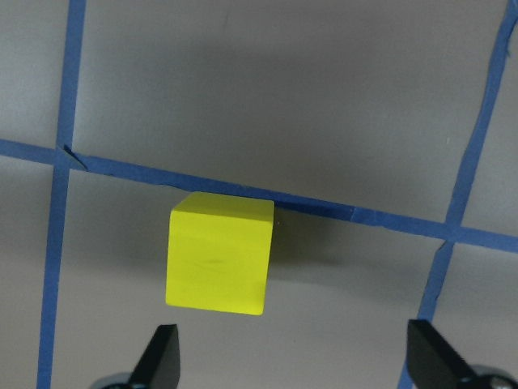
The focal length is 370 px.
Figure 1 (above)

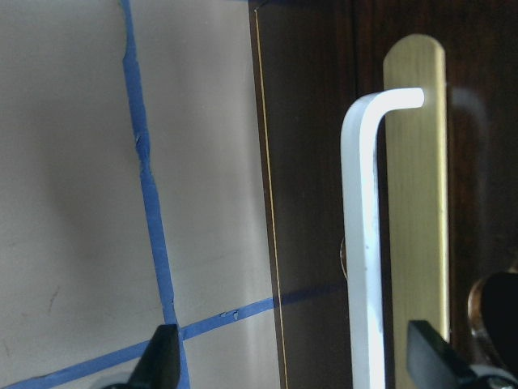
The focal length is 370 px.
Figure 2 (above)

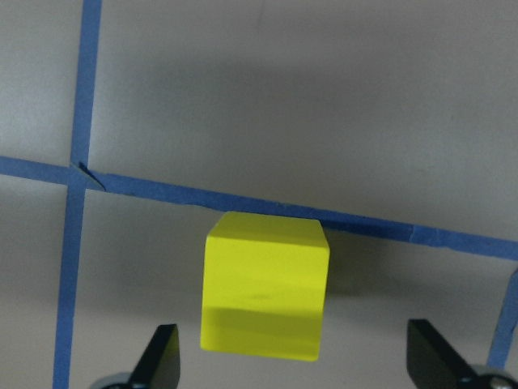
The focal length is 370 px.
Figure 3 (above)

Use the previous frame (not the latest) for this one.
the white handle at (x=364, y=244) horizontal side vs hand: right
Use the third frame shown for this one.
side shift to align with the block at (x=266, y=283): left by 1.1 centimetres
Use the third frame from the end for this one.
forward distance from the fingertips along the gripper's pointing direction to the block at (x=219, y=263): 2.6 centimetres
